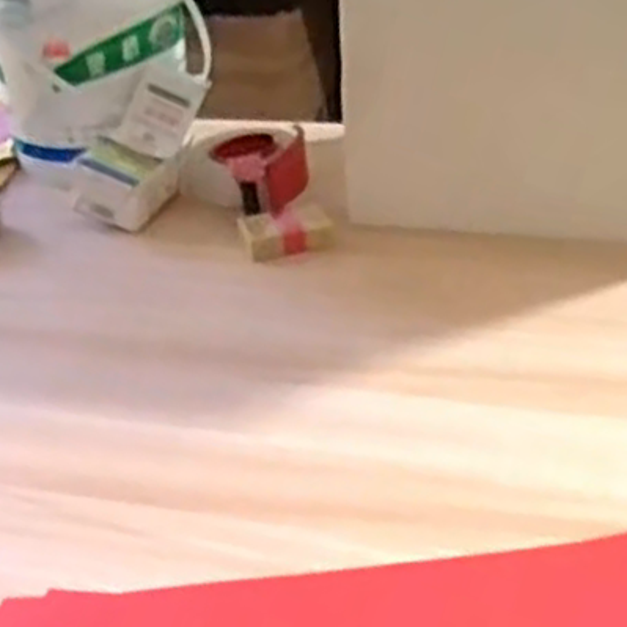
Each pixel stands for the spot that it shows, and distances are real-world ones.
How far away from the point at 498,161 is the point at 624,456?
375 mm

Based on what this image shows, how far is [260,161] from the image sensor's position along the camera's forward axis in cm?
117.3

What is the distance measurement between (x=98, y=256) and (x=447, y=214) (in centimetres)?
35.9

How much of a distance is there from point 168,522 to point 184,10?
682 mm

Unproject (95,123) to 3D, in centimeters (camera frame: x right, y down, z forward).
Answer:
(-24.6, -21.2, 122.9)

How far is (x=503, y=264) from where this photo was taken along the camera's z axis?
107.3 cm

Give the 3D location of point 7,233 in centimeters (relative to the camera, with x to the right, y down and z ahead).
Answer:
(-33.4, -8.6, 117.3)

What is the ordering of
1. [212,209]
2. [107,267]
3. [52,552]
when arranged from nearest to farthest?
[52,552], [107,267], [212,209]

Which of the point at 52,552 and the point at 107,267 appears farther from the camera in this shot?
the point at 107,267

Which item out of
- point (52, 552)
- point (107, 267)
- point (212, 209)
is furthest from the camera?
point (212, 209)

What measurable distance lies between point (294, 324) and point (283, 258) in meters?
0.111

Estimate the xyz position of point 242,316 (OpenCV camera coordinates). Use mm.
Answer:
(-67, 4, 1021)

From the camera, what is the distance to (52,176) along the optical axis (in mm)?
1262

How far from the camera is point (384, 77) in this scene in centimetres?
107.4

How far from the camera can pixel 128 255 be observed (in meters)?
1.119

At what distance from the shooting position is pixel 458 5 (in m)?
1.044

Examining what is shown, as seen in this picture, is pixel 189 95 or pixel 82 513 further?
pixel 189 95

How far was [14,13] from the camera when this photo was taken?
3.853 feet

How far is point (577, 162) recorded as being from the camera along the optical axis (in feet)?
3.507

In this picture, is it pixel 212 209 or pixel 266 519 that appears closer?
pixel 266 519

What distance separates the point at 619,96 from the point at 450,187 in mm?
177

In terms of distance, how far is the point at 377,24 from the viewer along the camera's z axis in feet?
3.455

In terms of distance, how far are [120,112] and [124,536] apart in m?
0.587
